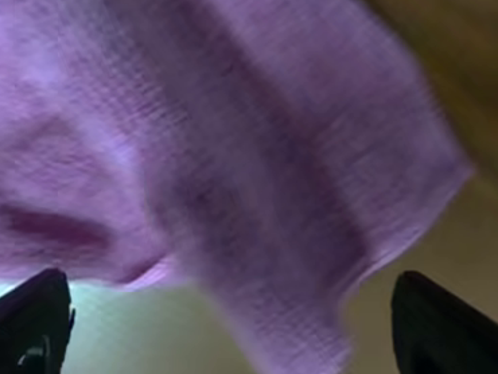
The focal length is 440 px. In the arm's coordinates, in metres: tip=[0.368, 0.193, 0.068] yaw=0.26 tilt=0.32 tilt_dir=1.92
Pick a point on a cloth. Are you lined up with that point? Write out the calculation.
Cloth: pixel (244, 144)
Where the gripper would land: (230, 238)
Offset right in the image ≈ 0.004 m
Offset up in the image ≈ 0.029 m
Image right, in the arm's axes = (cos(yaw), sin(yaw)) = (cos(0.26), sin(0.26)) = (0.966, 0.257)
Image up, in the arm's axes = (-sin(yaw), cos(yaw)) = (-0.257, 0.966)
Move = offset right × image right + offset up × image up = 0.004 × (0.966, 0.257) + 0.029 × (-0.257, 0.966) = (-0.004, 0.029) m
New position = tip + move = (0.368, 0.193) + (-0.004, 0.029) = (0.364, 0.222) m
Length of the move = √((-0.004)² + 0.029²) = 0.029 m
Lined up (within 0.02 m)? 0.029 ≥ 0.02, so no
